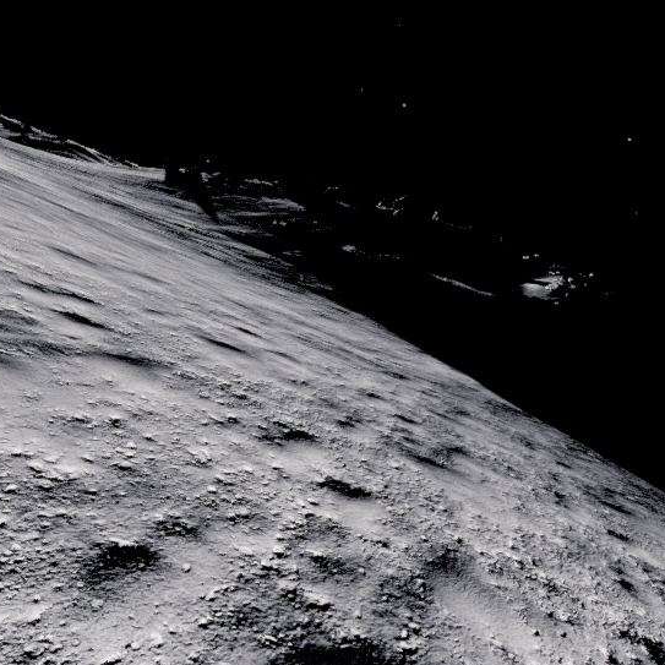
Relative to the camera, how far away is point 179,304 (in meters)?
8.75

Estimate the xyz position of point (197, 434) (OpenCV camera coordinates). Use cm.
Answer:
(-131, 99, 379)

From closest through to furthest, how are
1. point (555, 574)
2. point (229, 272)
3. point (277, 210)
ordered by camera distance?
1. point (555, 574)
2. point (229, 272)
3. point (277, 210)

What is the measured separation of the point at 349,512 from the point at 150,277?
8554mm

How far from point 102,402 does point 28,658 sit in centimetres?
232

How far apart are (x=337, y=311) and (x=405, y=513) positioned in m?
15.7

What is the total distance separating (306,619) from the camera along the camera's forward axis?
90.1 inches

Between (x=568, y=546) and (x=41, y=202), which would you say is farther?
(x=41, y=202)

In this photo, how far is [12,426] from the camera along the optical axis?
9.02ft

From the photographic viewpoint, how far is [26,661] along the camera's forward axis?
4.99 ft

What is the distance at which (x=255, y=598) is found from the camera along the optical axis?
2273 mm

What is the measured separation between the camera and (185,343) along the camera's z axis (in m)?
6.38

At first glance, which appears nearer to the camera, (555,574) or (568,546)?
(555,574)

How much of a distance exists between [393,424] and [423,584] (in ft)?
13.8

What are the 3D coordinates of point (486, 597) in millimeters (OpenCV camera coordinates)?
(1330, 2281, 3313)

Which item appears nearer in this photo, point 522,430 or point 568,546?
point 568,546

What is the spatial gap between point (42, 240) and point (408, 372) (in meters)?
11.1

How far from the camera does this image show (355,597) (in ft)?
8.65

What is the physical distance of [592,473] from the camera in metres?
11.3

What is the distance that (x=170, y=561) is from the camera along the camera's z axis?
7.42 ft

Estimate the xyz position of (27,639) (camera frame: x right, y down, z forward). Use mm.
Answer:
(-1251, 1264, 1592)

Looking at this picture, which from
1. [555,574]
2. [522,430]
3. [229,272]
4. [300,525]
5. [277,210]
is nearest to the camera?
[300,525]

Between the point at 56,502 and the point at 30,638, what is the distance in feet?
2.75
